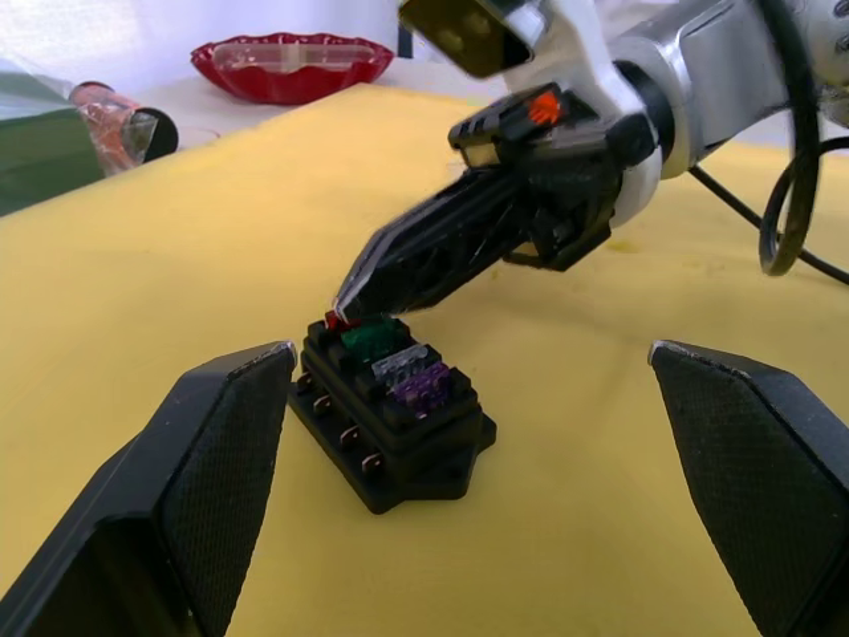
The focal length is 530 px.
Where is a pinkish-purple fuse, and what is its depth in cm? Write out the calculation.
Pixel: (422, 392)
Opposite edges: (404, 405), (449, 378)
Apparent size = sqrt((449 - 404)^2 + (405 - 378)^2) = 52 px
Real size: about 1.6 cm
Distance = focal length * real size / apparent size = 530 * 1.6 / 52 = 16.3 cm
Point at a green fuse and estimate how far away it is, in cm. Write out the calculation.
Pixel: (373, 341)
Opposite edges: (350, 350), (401, 331)
Apparent size = sqrt((401 - 350)^2 + (350 - 331)^2) = 54 px
Real size: about 1.9 cm
Distance = focal length * real size / apparent size = 530 * 1.9 / 54 = 18.6 cm
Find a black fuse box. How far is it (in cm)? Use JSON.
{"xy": [399, 454], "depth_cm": 15.8}
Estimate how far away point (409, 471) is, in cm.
16.1
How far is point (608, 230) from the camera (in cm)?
19.8
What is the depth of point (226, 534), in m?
0.07
